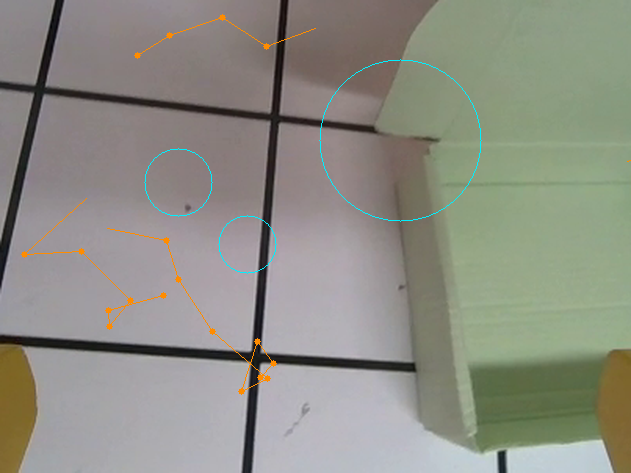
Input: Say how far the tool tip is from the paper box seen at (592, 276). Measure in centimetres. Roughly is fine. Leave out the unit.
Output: 22
